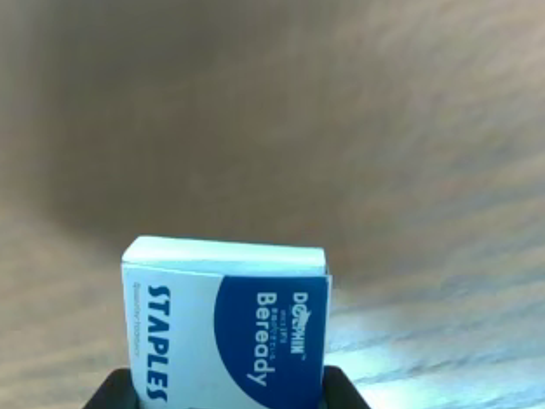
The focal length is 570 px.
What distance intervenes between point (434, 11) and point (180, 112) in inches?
2.76

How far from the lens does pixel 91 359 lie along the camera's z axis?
158mm

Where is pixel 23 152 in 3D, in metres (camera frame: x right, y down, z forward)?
(-0.071, -0.015, 0.155)

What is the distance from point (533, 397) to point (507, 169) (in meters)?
0.060

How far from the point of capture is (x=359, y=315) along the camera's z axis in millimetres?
153

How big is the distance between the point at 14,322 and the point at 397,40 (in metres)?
0.132

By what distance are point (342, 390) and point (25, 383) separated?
11.5cm

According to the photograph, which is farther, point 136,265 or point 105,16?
point 105,16

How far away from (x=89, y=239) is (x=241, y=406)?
0.296 ft

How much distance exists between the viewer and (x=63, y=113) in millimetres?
153

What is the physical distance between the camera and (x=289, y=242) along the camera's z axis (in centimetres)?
15.3

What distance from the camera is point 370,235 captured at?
0.151 metres

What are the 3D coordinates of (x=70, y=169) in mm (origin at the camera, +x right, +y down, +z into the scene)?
(-57, -10, 154)

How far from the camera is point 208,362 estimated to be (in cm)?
8.0

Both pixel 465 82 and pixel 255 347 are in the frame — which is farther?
pixel 465 82

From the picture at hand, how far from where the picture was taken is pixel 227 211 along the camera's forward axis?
0.501 feet

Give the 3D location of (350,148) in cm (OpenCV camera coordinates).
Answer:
(2.0, -1.5, 15.0)

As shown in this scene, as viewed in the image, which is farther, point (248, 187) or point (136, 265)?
point (248, 187)

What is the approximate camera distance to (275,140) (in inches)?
5.94

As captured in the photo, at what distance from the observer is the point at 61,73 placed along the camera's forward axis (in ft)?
0.500

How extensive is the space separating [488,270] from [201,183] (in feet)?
0.256
